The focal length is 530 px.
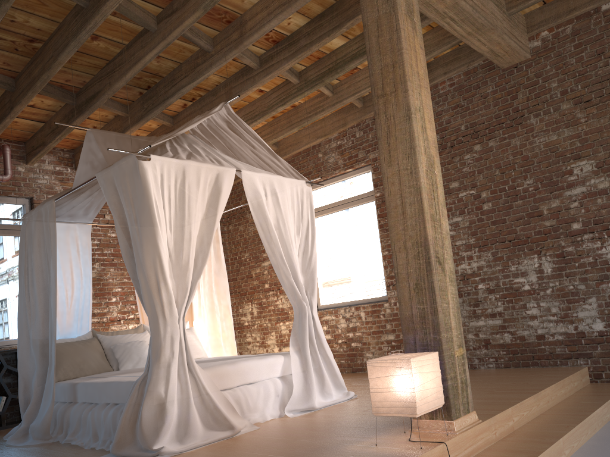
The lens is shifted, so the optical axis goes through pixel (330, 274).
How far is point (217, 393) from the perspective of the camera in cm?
395

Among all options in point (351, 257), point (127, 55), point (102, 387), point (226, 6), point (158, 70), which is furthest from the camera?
point (351, 257)

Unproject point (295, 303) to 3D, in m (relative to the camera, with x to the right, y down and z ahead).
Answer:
(-0.33, 0.27, 4.82)

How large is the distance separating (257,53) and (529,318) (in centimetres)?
392

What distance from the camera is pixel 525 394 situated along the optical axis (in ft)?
13.3

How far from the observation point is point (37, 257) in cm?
483

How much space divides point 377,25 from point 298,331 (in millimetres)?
2604

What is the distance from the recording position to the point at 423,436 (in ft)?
10.3

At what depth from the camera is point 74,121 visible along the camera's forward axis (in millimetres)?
5597

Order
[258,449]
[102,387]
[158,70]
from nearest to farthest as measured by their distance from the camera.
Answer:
1. [258,449]
2. [102,387]
3. [158,70]

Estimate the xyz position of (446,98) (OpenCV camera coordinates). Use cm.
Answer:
(132, -202, 604)

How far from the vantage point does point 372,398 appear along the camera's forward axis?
308 cm

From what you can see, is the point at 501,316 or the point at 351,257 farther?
the point at 351,257

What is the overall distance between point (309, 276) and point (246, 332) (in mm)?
3804

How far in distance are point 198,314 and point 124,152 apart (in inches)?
121

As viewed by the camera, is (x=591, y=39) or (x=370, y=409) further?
(x=591, y=39)

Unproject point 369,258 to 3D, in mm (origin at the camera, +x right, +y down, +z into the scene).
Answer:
(497, -202, 6913)

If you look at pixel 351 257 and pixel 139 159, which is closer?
pixel 139 159

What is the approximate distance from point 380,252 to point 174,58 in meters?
3.29

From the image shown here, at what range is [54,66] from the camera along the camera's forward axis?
4570 mm

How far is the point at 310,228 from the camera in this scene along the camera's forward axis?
16.2 ft

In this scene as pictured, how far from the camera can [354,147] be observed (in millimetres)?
6928

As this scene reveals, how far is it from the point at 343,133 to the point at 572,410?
454 centimetres
